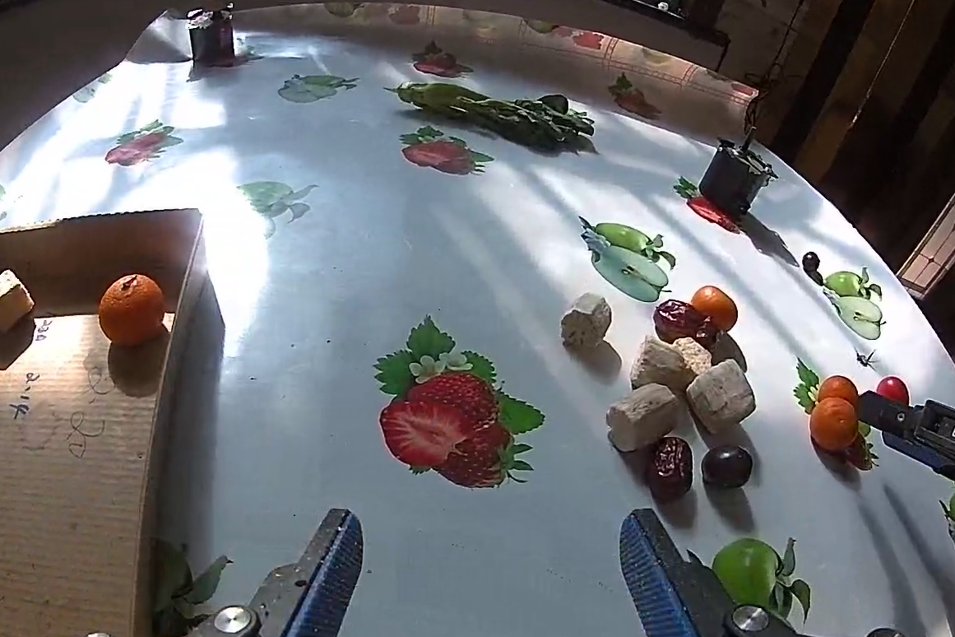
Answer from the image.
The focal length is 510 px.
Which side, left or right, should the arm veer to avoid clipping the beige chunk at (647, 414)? left
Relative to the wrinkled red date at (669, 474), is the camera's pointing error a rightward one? no
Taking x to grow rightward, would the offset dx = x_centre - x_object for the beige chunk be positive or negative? negative
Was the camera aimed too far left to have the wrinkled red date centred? yes
